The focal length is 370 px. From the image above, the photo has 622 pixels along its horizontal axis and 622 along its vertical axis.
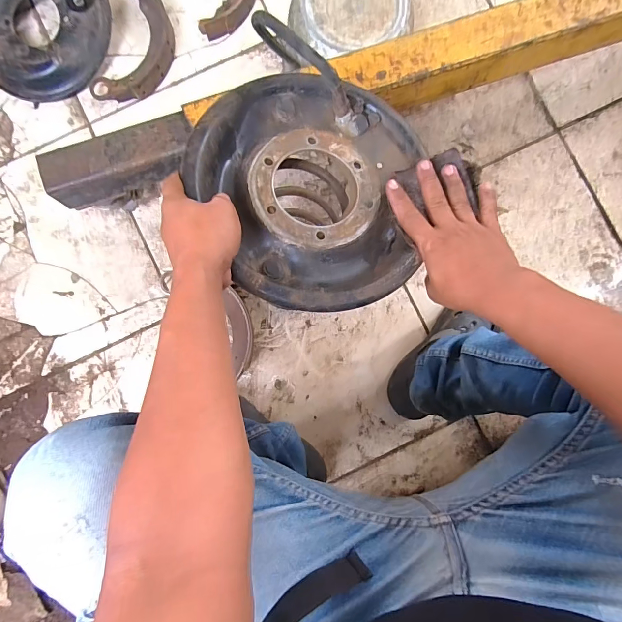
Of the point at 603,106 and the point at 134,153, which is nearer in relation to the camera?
the point at 134,153

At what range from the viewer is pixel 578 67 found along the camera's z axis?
76.1 centimetres

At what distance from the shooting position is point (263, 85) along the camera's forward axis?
422mm

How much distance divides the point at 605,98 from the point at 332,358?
2.348 ft

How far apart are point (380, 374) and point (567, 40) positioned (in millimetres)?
586

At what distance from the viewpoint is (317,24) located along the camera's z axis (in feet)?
2.026

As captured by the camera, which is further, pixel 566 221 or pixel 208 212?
pixel 566 221

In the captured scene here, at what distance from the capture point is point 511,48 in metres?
0.581

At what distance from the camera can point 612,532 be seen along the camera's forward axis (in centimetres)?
29.2

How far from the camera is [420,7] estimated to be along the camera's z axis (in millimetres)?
770

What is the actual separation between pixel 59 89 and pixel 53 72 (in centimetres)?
2.6

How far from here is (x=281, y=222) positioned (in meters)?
0.392

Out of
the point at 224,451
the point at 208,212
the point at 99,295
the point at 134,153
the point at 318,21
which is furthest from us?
the point at 99,295

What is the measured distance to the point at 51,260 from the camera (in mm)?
695

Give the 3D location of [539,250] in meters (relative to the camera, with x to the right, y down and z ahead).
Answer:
(0.427, -0.110, 0.720)

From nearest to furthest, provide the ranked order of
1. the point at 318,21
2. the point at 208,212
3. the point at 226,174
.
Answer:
the point at 208,212, the point at 226,174, the point at 318,21

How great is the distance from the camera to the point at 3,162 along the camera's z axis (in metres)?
0.713

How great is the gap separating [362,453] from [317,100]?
1.818ft

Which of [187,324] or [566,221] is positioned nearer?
[187,324]

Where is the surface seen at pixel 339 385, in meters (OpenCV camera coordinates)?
(0.050, 0.141, 0.681)

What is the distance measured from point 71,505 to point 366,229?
350 mm

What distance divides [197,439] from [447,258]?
0.274 meters

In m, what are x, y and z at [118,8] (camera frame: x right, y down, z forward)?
(-0.362, -0.560, 0.735)
